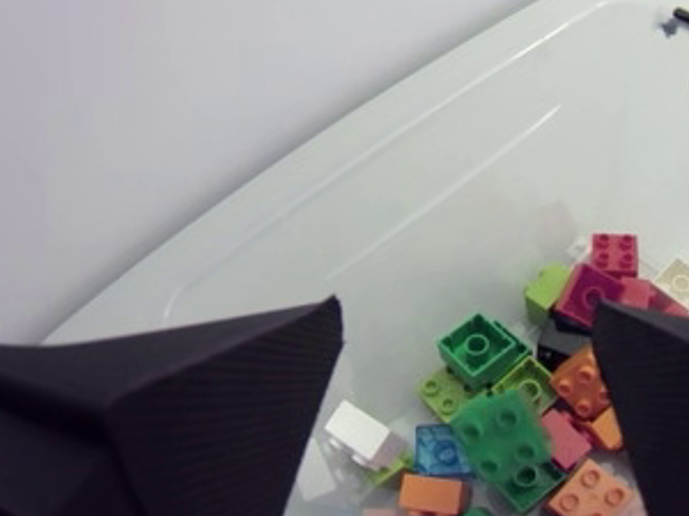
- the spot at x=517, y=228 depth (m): 0.27
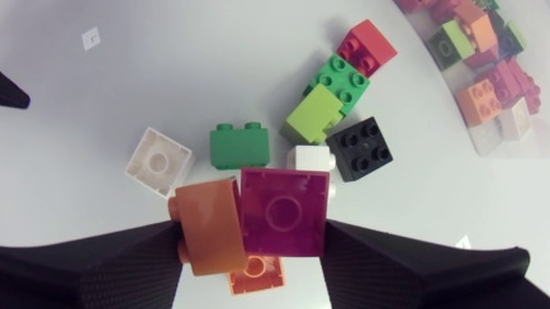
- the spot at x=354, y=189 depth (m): 0.19
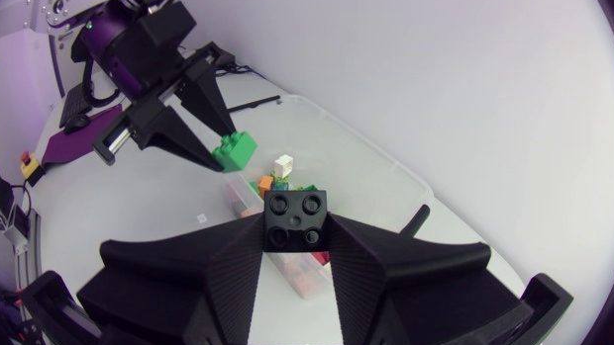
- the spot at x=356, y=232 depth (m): 0.07
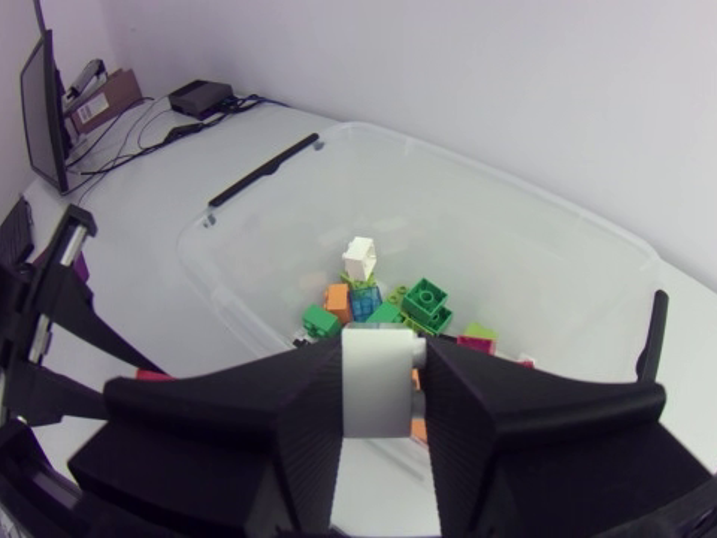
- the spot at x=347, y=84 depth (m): 0.59
